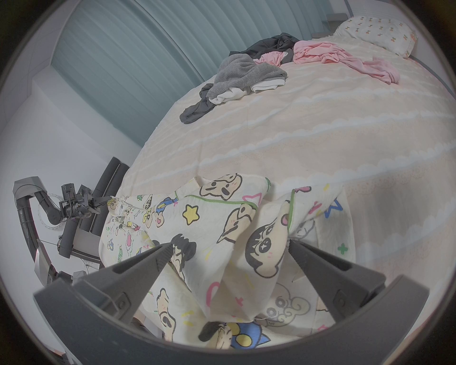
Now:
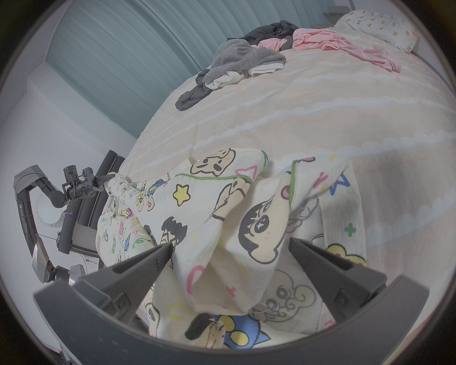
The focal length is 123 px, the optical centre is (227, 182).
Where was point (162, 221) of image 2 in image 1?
[170, 237]
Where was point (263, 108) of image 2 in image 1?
[266, 129]
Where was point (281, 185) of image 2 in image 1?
[281, 213]
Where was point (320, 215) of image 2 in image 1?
[315, 235]
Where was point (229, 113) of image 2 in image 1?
[233, 132]
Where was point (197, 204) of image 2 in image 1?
[207, 224]
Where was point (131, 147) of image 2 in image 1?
[135, 156]
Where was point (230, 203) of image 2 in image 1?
[240, 228]
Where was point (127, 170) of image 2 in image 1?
[132, 180]
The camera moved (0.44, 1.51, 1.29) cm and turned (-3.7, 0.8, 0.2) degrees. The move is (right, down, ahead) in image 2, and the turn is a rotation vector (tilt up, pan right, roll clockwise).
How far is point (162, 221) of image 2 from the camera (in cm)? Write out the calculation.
In image 1: (170, 237)
Lens distortion: too large to triangulate
Estimated depth ≈ 11.4 cm
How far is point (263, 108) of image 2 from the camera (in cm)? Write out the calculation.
In image 1: (266, 129)
Lens distortion: too large to triangulate
Estimated depth ≈ 16.8 cm
